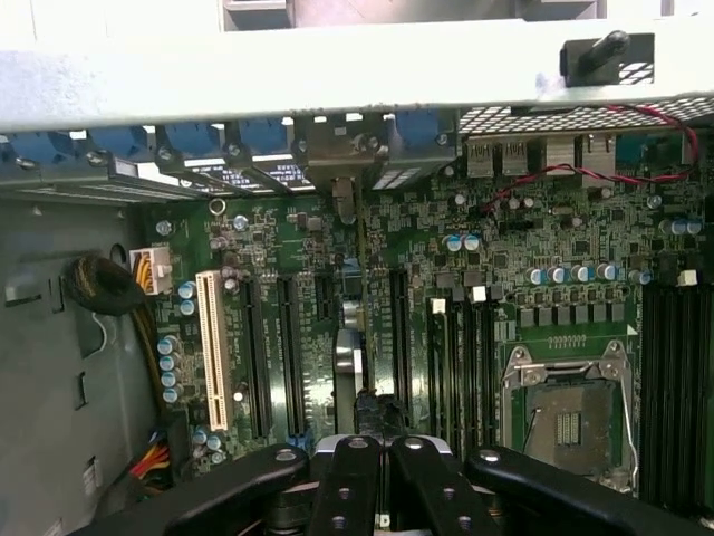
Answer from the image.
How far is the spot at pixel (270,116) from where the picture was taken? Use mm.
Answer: 91
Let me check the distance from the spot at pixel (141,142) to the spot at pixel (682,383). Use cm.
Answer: 29.7
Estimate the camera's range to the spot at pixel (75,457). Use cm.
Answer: 18.1
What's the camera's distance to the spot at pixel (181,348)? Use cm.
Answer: 24.4
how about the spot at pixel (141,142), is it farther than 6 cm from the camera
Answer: Yes
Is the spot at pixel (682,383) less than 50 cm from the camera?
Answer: Yes
